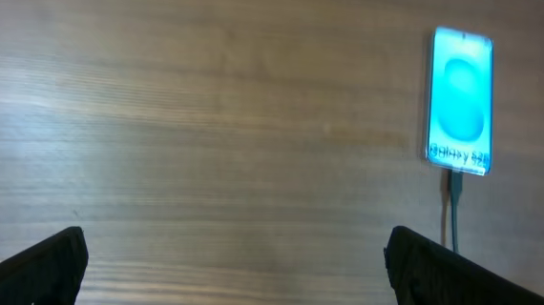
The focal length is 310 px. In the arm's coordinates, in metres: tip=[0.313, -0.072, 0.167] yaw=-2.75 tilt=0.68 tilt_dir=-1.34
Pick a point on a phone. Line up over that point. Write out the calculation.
Phone: at (460, 118)
Spot straight below the gripper: (210, 216)
Offset right in the image ≈ 0.250 m
Offset up in the image ≈ 0.098 m
Image right, in the arm's axes = (cos(yaw), sin(yaw)) = (cos(-2.75), sin(-2.75)) = (-0.924, -0.382)
Image up, in the arm's axes = (-sin(yaw), cos(yaw)) = (0.382, -0.924)
Move = offset right × image right + offset up × image up = 0.250 × (-0.924, -0.382) + 0.098 × (0.382, -0.924) = (-0.194, -0.186) m
New position = tip + move = (0.313, -0.072) + (-0.194, -0.186) = (0.119, -0.258) m
Distance to move = √((-0.194)² + (-0.186)²) = 0.269 m
Already lined up (within 0.02 m)? 0.269 ≥ 0.02, so no
